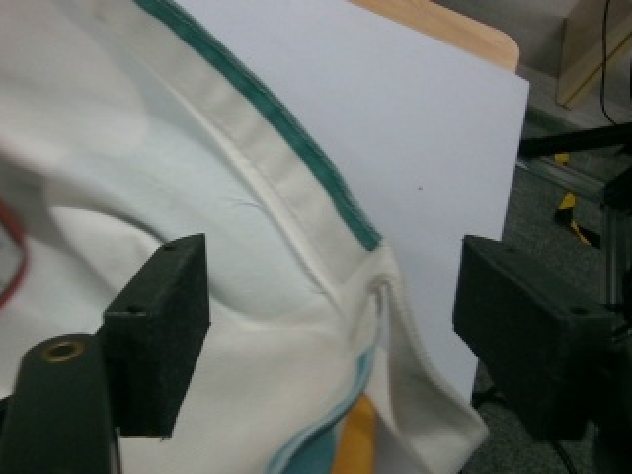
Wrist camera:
Give me the depth of the green-trimmed hem at [273, 119]. Measure in m.
Answer: In this image, the depth of the green-trimmed hem at [273, 119] is roughly 0.171 m.
Can you tell how far pixel [555, 145] is from the camera? Measure in m.
Answer: The depth of pixel [555, 145] is 1.146 m.
distance camera pixel [245, 401]
Measure in m.
Answer: Measured from the camera, pixel [245, 401] is 0.168 m away.
What's the range from the camera to pixel [567, 28]? Measure in m.
Answer: The z-distance from the camera to pixel [567, 28] is 1.613 m.
What depth does the camera see pixel [583, 190] at? Measure in m.
Answer: In camera coordinates, pixel [583, 190] has a depth of 1.208 m.
Pixel [447, 74] is how far from the camera? Measure in m.
Answer: The distance from the camera to pixel [447, 74] comes out to 0.329 m.
